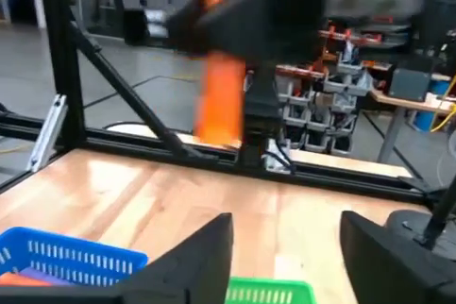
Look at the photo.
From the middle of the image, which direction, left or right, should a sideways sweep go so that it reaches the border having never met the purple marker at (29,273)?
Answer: right
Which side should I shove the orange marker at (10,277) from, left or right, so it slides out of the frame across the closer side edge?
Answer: right
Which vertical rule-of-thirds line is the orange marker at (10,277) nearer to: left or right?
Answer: left
